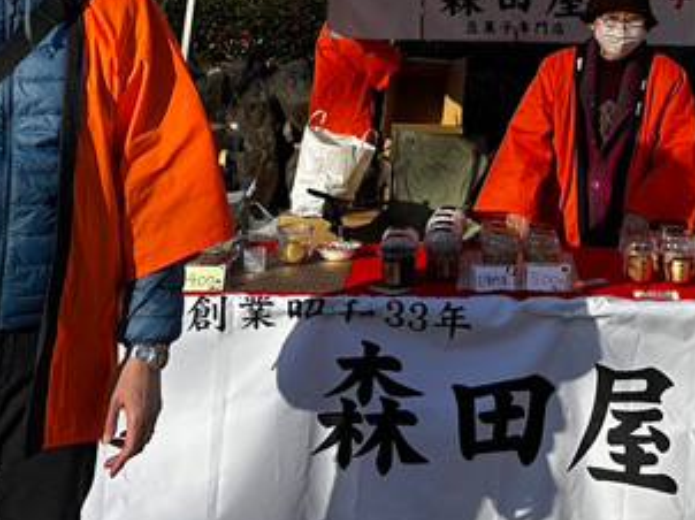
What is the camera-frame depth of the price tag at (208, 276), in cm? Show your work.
Edges: (184, 278), (227, 278)
Actual span across the view ≈ 11.1 cm
Span in pixels = 227 - 184 = 43 px
Focal length ≈ 1110 px
Depth = focal length · actual span / span in pixels = 1110 · 11.1 / 43 = 286.5 cm
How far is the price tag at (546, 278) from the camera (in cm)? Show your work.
Edges: (524, 278), (574, 278)
Actual span across the view ≈ 13.4 cm
Span in pixels = 574 - 524 = 50 px
Depth = focal length · actual span / span in pixels = 1110 · 13.4 / 50 = 297.5 cm
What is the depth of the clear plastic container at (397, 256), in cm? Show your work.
Edges: (401, 228), (395, 292)
Actual span across the view ≈ 17.2 cm
Span in pixels = √((401 - 395)² + (292 - 228)²) = 64 px
Depth = focal length · actual span / span in pixels = 1110 · 17.2 / 64 = 298.3 cm
